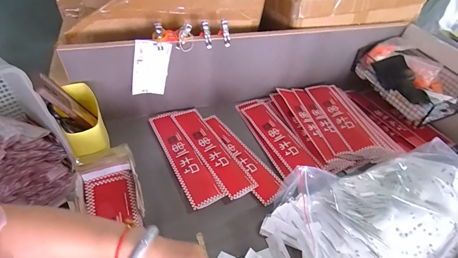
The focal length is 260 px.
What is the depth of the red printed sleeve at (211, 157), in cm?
61.5
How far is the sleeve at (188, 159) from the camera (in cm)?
59.5
